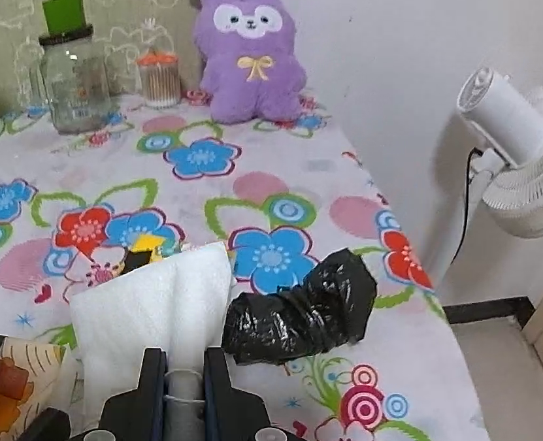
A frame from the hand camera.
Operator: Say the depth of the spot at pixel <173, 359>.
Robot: 10.9 centimetres
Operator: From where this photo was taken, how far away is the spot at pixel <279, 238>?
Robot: 33.1 centimetres
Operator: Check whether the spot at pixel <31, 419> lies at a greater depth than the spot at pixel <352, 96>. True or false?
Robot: False
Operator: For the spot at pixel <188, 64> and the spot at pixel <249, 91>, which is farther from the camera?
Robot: The spot at pixel <188, 64>
